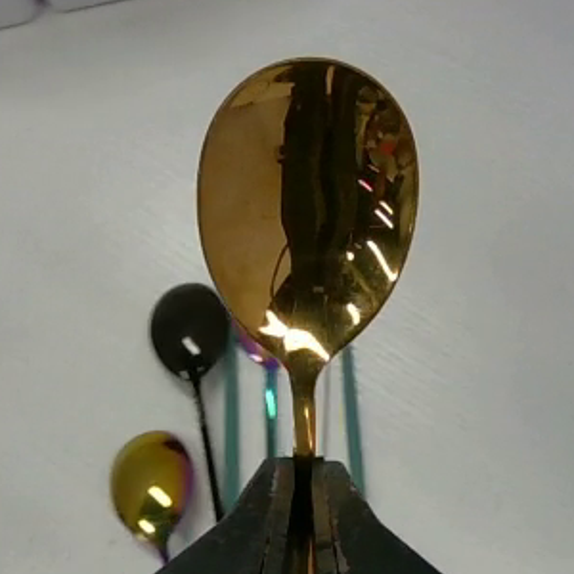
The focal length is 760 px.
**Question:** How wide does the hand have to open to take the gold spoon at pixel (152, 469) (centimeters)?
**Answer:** Around 3.8cm across.

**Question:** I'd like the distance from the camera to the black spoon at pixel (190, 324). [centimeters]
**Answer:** Close to 35.6cm.

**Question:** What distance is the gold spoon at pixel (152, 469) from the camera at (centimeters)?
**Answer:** Somewhere near 33.8cm.

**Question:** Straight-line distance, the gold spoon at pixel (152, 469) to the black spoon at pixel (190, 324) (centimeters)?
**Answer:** The distance is about 7.0cm.

